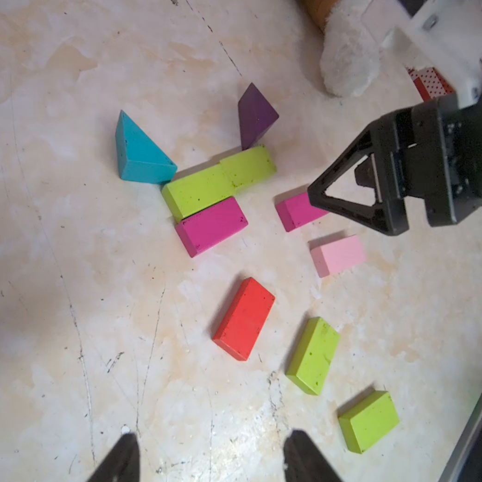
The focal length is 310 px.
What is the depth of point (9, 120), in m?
0.23
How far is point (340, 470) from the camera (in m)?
0.28
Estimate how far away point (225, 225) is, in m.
0.27
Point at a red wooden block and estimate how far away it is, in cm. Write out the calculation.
Location: (245, 317)
Edges: (228, 352), (262, 286)
Size in pixels = √((262 - 228)² + (352 - 286)²) = 74 px
True size ≈ 6.1 cm
Distance = focal length · true size / size in pixels = 310 · 6.1 / 74 = 25.6 cm
